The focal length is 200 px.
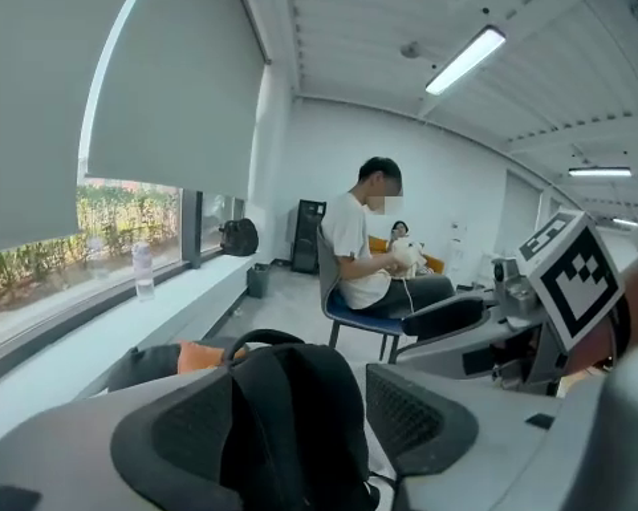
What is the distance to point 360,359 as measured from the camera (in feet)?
4.66

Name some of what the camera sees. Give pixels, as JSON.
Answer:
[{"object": "window sill", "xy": [142, 299]}, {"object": "backpack", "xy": [299, 466]}]

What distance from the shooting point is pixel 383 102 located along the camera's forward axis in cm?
314.2

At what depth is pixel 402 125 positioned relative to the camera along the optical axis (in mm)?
3318

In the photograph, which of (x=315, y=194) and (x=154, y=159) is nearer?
(x=154, y=159)

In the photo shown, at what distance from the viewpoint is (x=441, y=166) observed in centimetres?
344.7

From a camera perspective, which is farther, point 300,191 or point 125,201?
point 300,191

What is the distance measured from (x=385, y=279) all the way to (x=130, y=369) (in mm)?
1131

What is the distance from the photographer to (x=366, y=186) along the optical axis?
1028 millimetres

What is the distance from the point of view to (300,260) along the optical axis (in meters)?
3.39

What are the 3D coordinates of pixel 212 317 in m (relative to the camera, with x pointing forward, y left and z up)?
(1.269, 0.756, -0.445)

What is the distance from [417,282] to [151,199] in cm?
166.4

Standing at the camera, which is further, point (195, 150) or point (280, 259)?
point (280, 259)

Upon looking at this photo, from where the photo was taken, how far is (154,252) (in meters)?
1.11

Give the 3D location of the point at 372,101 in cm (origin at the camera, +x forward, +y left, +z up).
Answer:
(315.2, -101.0, 280.4)

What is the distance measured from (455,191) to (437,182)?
0.45 metres

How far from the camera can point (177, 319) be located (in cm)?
80.9

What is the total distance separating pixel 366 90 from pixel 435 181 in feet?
6.76
